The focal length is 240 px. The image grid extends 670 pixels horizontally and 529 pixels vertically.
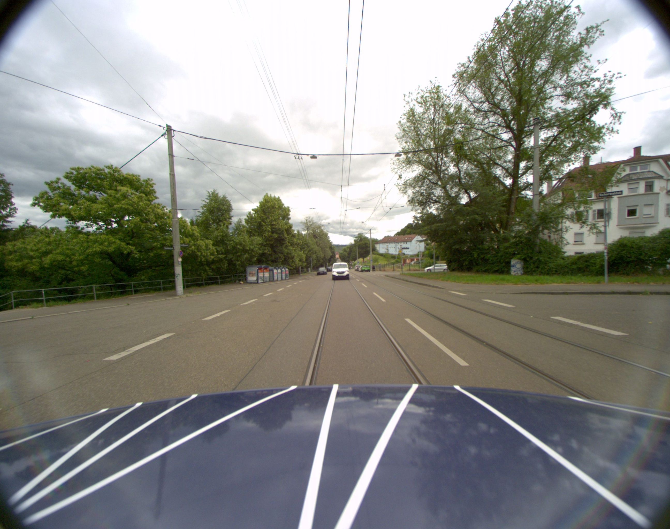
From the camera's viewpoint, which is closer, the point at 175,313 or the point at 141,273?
the point at 175,313

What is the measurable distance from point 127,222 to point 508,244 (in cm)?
2665

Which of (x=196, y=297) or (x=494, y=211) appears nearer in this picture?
(x=196, y=297)

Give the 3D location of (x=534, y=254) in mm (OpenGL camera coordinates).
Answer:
(13443, 885, -15960)

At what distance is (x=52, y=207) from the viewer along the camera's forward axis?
546 inches

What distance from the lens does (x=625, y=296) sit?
927cm

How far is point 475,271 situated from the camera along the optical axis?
813 inches

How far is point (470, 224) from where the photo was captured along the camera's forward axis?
1890 cm

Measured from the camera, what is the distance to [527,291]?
11.0 m

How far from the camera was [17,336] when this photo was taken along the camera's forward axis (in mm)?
7066

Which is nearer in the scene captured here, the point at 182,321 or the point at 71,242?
the point at 182,321

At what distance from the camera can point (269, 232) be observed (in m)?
31.4

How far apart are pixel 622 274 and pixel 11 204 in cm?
4332

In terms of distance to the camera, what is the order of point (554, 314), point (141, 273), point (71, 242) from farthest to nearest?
point (141, 273) → point (71, 242) → point (554, 314)

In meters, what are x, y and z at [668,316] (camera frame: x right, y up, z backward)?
(8.96, -1.31, -6.34)

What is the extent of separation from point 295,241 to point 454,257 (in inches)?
998

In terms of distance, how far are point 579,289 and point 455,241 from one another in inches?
388

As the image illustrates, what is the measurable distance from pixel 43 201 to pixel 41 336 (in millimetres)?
14589

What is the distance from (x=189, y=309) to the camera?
10.4 meters

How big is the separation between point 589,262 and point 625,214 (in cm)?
3993

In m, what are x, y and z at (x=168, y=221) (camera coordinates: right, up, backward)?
(-12.24, 3.33, -17.13)

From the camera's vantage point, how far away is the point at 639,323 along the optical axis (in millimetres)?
5807

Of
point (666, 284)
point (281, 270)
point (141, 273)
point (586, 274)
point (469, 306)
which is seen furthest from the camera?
point (281, 270)
